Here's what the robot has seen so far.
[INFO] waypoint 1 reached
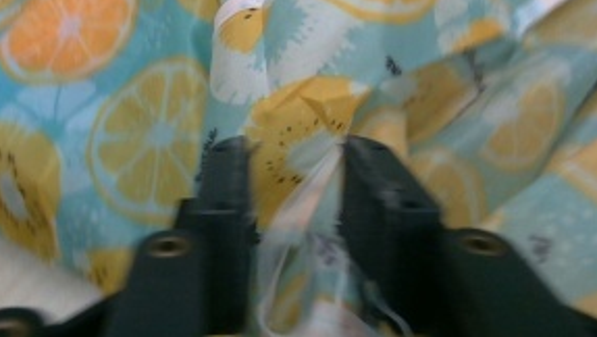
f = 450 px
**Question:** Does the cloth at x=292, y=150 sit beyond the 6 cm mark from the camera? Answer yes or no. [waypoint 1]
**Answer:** yes

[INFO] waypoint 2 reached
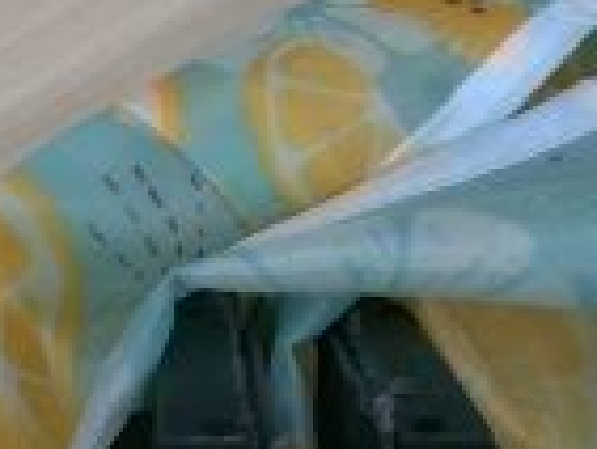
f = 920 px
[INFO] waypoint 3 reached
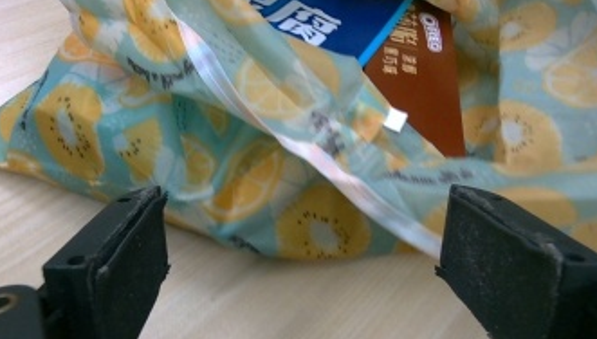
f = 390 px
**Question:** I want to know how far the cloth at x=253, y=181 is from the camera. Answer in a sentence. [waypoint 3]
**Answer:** The depth of the cloth at x=253, y=181 is 17.1 cm.

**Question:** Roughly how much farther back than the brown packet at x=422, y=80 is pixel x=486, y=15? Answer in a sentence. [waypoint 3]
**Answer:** The depth offset of pixel x=486, y=15 relative to the brown packet at x=422, y=80 is 3.3 cm.

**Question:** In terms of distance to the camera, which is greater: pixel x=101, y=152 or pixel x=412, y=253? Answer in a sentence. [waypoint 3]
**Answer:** Out of pixel x=101, y=152 and pixel x=412, y=253, the one further from the camera is pixel x=412, y=253.

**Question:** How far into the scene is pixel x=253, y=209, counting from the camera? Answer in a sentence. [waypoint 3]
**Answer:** In camera coordinates, pixel x=253, y=209 has a depth of 17.0 cm.

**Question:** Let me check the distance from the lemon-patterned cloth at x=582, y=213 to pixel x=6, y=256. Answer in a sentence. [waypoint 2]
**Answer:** The segment joining the lemon-patterned cloth at x=582, y=213 and pixel x=6, y=256 has a length of 6.7 cm.

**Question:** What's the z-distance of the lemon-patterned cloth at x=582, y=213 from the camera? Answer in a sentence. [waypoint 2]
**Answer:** The lemon-patterned cloth at x=582, y=213 is at a depth of 10.6 cm.

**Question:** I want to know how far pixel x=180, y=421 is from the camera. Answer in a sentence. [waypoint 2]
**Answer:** The scene depth at pixel x=180, y=421 is 8.0 cm.

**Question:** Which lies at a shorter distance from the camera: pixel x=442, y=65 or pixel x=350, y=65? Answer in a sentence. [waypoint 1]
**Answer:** Comparing pixel x=442, y=65 and pixel x=350, y=65, the smaller distance from the camera belongs to pixel x=350, y=65.

